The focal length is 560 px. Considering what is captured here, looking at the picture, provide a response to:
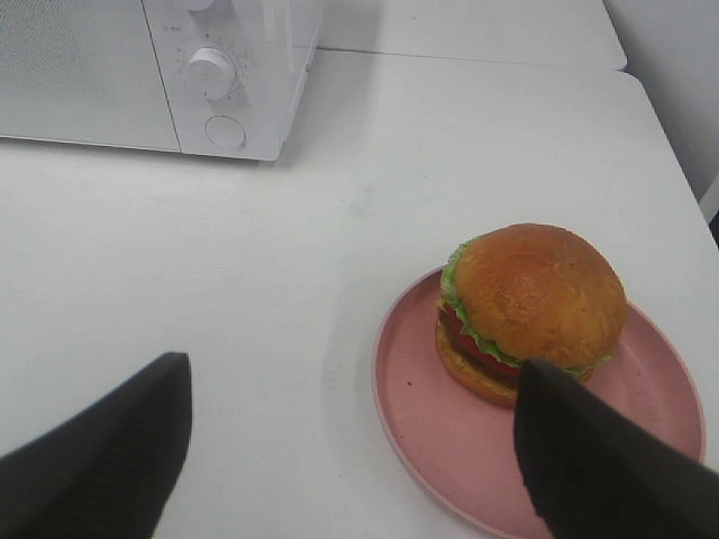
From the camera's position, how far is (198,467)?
0.348 metres

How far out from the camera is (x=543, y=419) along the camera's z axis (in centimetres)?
10.8

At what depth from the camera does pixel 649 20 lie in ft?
2.308

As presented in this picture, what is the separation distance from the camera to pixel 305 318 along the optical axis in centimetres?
42.3

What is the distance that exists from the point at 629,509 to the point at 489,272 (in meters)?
0.262

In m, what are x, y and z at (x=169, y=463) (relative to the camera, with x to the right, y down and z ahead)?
(-0.035, 0.040, 0.105)

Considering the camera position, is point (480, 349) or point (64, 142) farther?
point (64, 142)

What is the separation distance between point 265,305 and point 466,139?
0.280m

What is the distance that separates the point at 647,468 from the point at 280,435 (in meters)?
0.310

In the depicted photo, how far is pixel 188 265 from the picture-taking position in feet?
1.500

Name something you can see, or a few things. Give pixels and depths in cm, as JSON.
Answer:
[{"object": "pink plate", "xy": [449, 439], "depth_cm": 35.6}, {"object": "burger", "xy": [530, 309], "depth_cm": 32.0}]

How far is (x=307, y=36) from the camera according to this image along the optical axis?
60.6cm

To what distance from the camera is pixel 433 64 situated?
67.2 centimetres

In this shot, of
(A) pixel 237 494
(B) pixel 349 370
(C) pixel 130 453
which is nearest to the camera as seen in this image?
(C) pixel 130 453

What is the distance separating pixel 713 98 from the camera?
0.586 metres

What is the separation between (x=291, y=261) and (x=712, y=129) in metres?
0.459

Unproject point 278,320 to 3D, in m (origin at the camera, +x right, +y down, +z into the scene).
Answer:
(-0.062, 0.054, 0.422)

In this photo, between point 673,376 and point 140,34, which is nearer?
point 673,376
